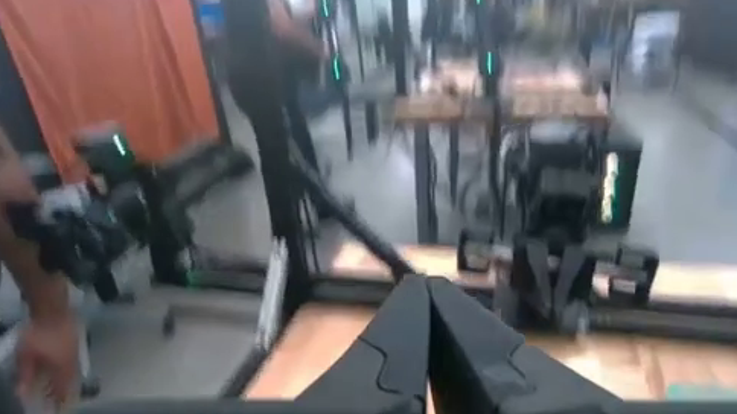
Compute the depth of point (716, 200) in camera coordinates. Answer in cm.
312.5 centimetres
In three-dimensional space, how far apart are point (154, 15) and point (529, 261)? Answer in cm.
279.7 centimetres
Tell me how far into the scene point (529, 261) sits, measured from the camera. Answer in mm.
481 millimetres
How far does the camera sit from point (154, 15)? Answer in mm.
2700 millimetres
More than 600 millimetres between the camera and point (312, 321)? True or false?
true
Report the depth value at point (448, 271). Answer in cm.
83.2 centimetres
